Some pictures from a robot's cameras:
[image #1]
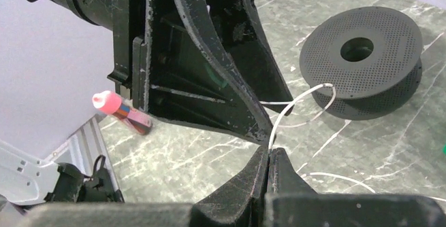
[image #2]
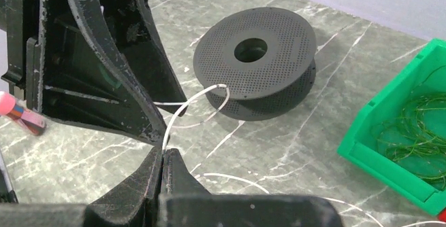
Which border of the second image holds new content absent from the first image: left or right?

right

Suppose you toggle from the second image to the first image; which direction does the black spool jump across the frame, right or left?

right

